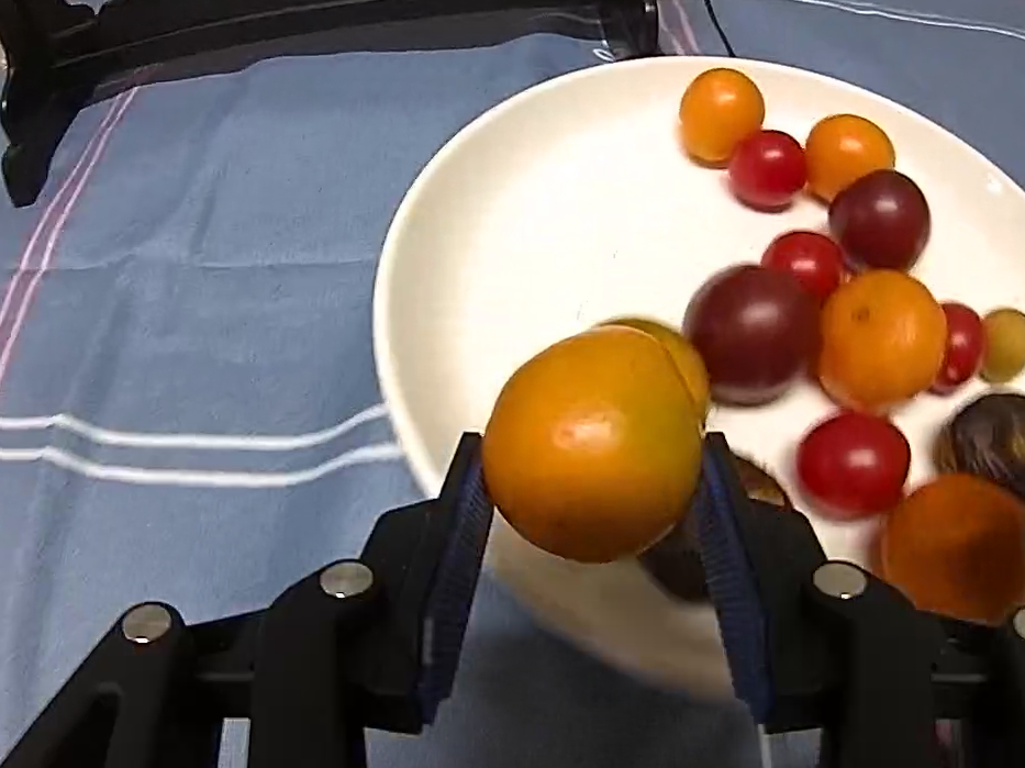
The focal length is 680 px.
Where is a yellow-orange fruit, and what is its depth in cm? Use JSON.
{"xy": [590, 443], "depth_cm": 9.7}
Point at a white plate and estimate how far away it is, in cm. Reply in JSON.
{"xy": [512, 224], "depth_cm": 23.5}
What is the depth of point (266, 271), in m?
0.24
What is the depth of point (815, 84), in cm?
27.6
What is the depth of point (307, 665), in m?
0.06
